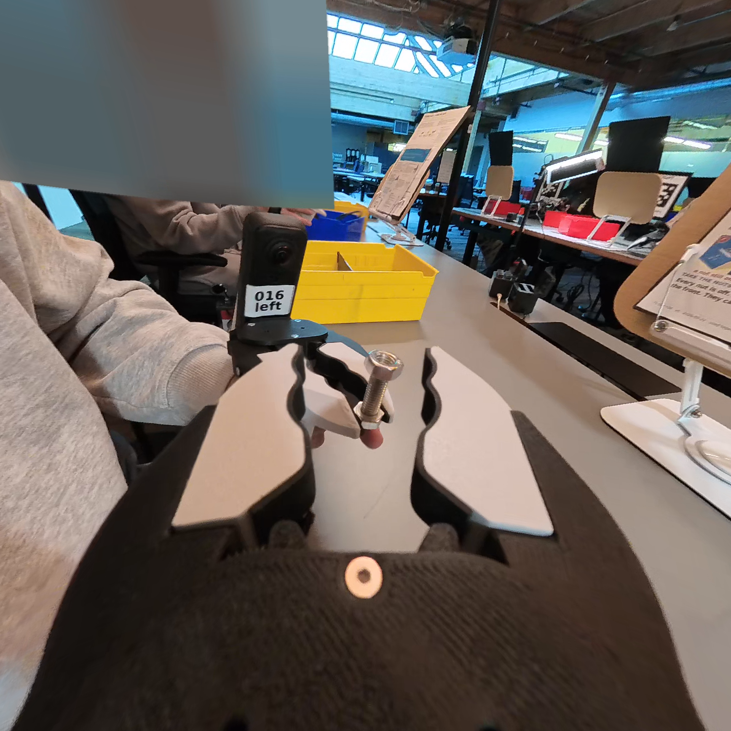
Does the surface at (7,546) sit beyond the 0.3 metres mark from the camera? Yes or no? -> No
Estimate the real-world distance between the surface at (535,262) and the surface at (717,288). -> Roughly 251.5 centimetres.
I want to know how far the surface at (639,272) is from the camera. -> Maybe 36.4 centimetres.
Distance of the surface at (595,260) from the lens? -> Around 179.5 centimetres.
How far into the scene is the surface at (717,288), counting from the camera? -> The depth is 29.9 centimetres.
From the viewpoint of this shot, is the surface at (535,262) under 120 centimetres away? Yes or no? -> No
